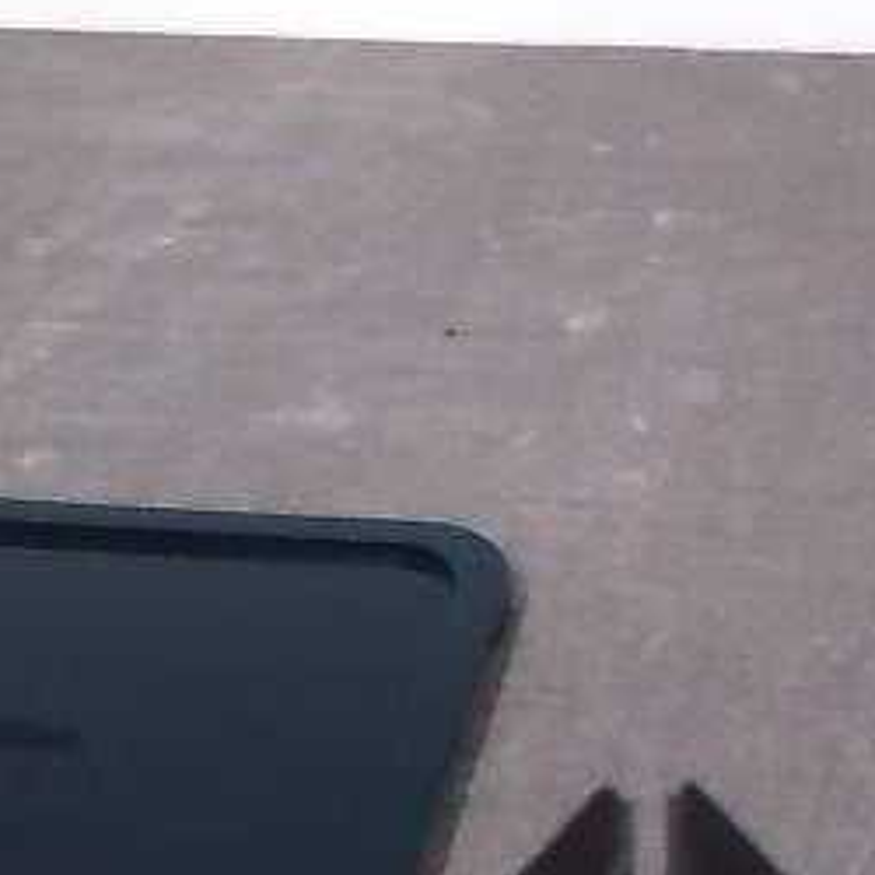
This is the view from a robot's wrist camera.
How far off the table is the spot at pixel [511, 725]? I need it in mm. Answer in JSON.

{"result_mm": 0}

